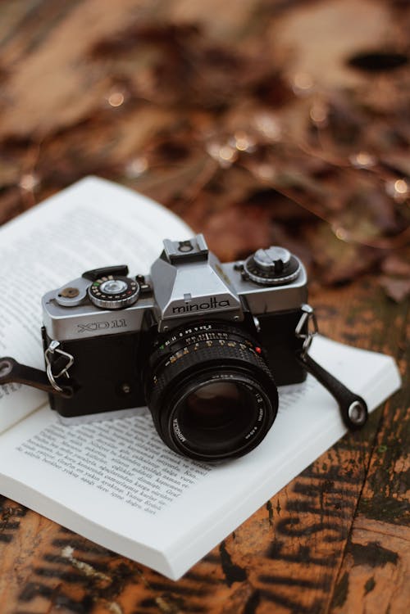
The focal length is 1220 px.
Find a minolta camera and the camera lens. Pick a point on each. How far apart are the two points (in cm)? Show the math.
Minolta camera: at (180, 345), depth ≈ 59.1 cm
Camera lens: at (210, 391), depth ≈ 61.8 cm
Gap in the image plane ≈ 2.8 cm
Depth gap = 61.8 − 59.1 = 2.7 cm
Total distance = √(gap in the image plane² + depth gap²) = √(2.8² + 2.7²) = 3.9 cm
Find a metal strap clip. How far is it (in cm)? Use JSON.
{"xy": [307, 333], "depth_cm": 63.5}
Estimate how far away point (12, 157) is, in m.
0.836
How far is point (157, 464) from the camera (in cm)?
60.8
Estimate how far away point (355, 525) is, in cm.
58.7
